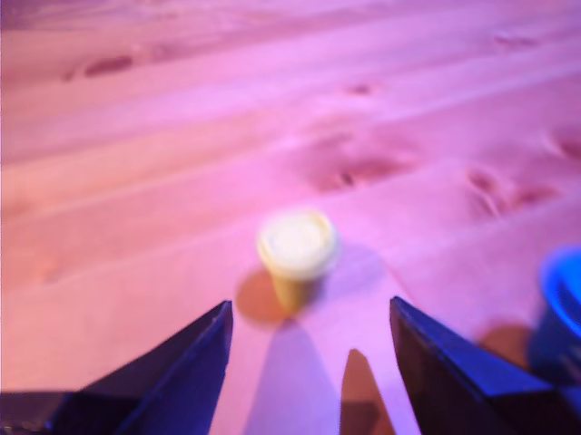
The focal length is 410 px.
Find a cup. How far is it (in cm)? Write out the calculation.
Location: (297, 240)
Edge pixels: (269, 271), (338, 242)
Size in pixels = sqrt((338 - 269)**2 + (271 - 242)**2) = 75 px
True size ~ 2.7 cm
Distance from the camera = focal length * true size / size in pixels = 410 * 2.7 / 75 = 14.8 cm
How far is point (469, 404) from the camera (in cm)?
7.8
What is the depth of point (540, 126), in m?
0.25
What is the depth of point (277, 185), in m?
0.22
